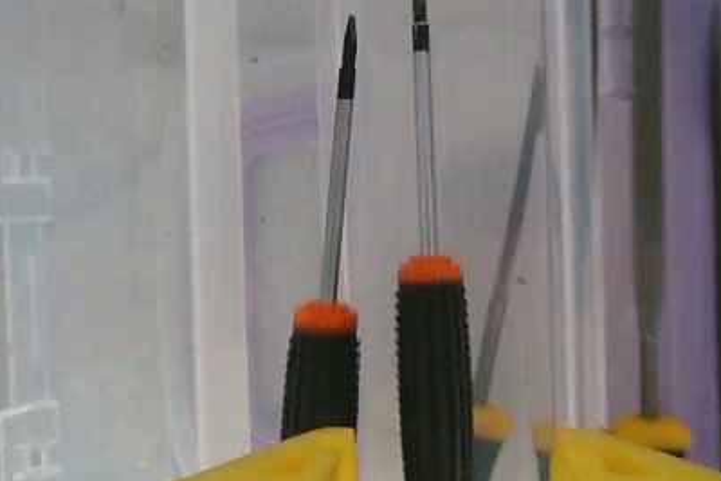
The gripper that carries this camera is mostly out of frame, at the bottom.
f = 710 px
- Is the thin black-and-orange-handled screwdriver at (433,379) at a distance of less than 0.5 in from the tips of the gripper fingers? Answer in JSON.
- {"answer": false}
